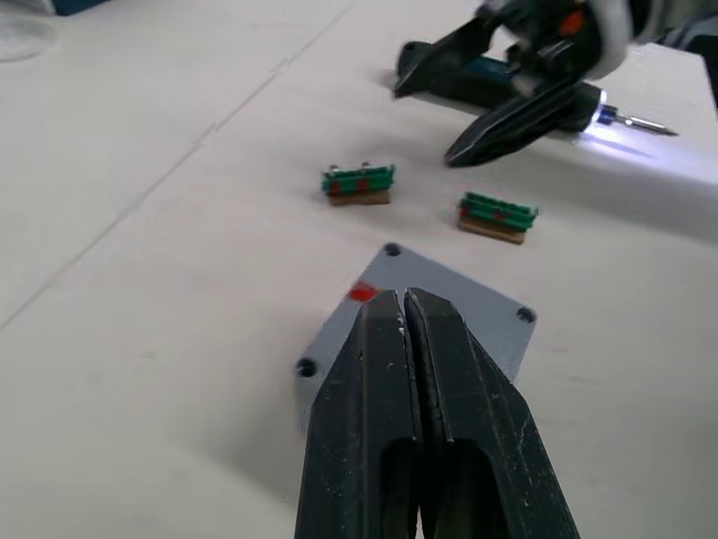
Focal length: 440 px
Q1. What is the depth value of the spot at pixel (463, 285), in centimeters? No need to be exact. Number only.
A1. 18

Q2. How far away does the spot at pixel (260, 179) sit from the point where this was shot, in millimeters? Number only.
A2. 286

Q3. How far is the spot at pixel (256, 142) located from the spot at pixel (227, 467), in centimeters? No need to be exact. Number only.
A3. 22

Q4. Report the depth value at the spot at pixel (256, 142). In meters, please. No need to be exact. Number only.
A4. 0.31

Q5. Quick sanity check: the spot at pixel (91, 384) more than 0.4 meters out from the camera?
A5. no

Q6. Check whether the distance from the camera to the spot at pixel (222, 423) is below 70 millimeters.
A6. no

